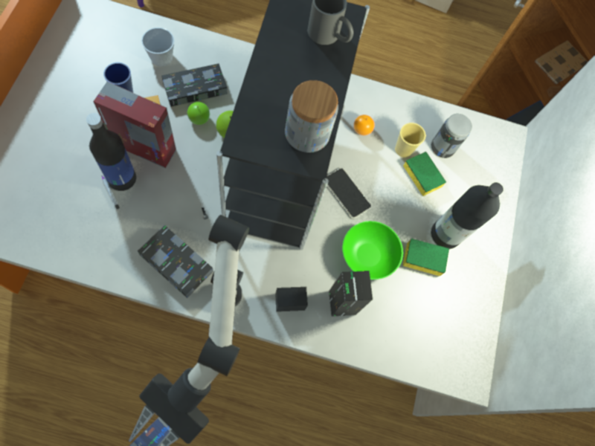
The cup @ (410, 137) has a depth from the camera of 1.53 meters.
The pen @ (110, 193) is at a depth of 1.41 meters.
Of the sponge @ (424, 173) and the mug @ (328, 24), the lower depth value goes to the mug.
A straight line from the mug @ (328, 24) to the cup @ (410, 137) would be 0.55 meters long.
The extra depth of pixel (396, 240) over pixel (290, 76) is 0.32 meters.
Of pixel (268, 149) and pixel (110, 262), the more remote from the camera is pixel (110, 262).
